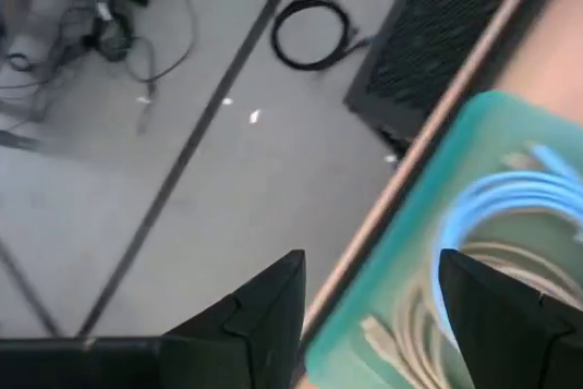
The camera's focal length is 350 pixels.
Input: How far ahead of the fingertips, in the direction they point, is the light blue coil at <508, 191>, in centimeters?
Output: 14.1 cm
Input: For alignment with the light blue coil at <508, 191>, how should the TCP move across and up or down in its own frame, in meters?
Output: 0.110 m right / 0.024 m down
